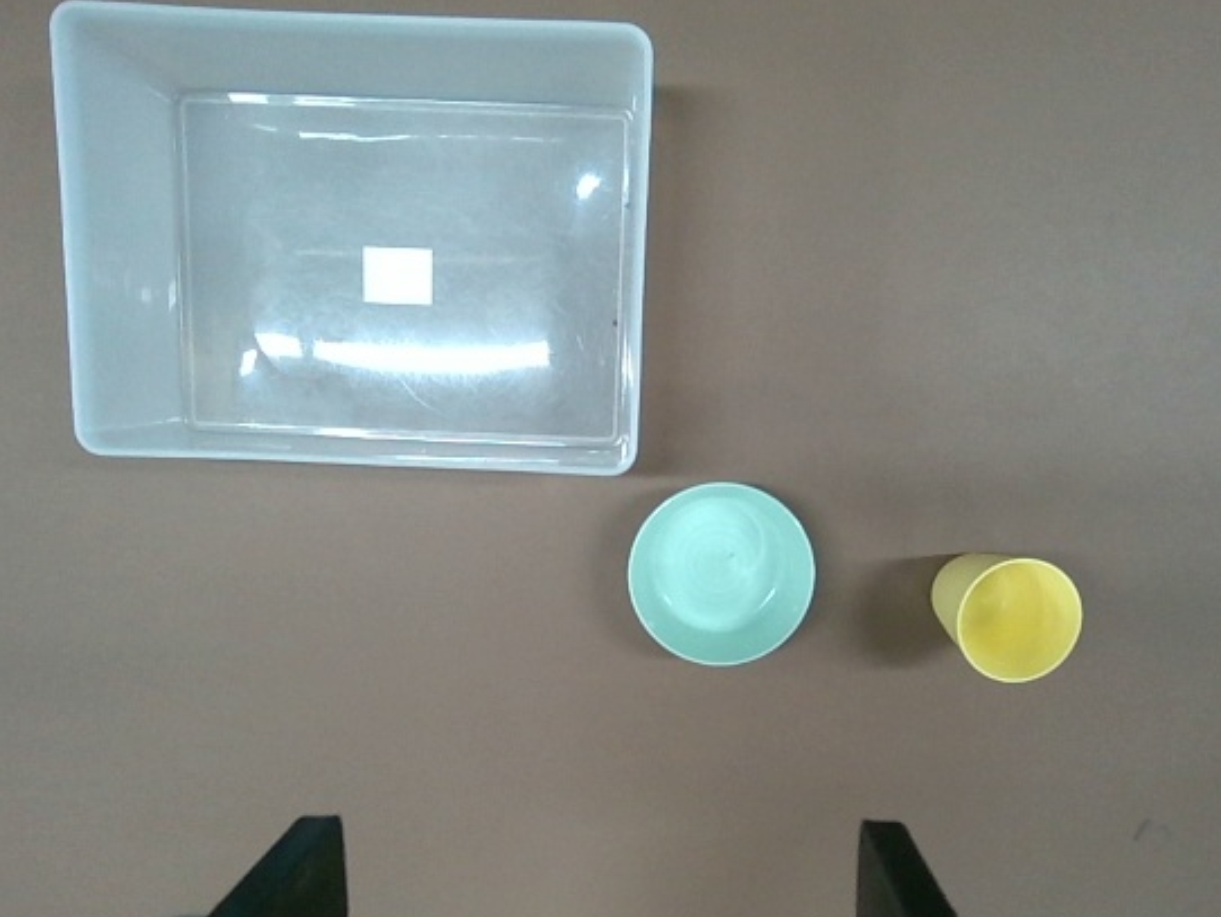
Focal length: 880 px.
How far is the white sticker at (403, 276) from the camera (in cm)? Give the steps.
Actual size ≈ 4.5 cm
Edges: (363, 276), (431, 276)
Size in pixels = 431 − 363 = 68 px
Depth = focal length × actual size ÷ size in pixels = 880 × 4.5 ÷ 68 = 58.2 cm
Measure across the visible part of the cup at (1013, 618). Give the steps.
Actual size ≈ 8.4 cm
Edges: (940, 618), (1080, 618)
Size in pixels = 1080 − 940 = 140 px
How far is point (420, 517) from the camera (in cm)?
60.1
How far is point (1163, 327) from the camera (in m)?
0.583
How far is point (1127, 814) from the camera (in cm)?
63.9
